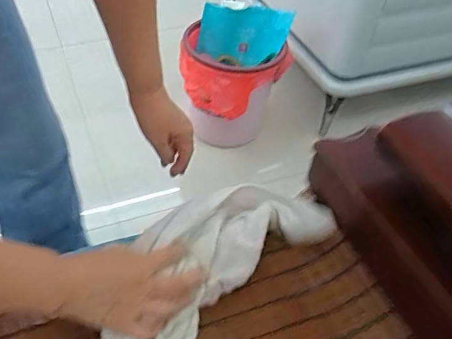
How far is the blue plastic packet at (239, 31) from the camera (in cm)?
122.5
